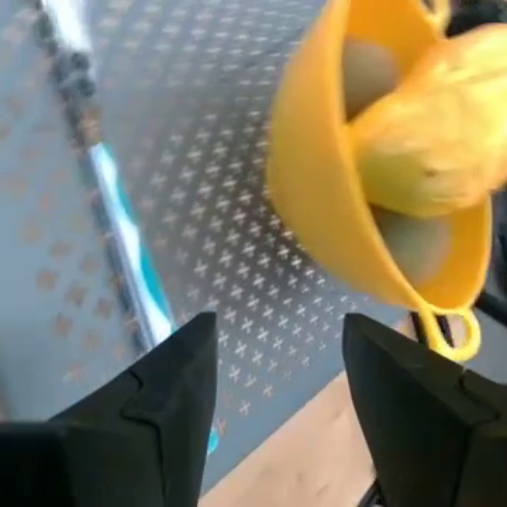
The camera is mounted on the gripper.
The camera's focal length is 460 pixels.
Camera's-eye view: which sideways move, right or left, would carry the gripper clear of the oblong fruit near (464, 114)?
left
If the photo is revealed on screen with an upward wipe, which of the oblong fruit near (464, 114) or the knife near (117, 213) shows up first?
the knife
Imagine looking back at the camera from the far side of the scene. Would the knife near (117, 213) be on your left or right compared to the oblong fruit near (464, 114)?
right
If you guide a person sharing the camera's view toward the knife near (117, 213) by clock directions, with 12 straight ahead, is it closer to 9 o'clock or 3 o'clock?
9 o'clock
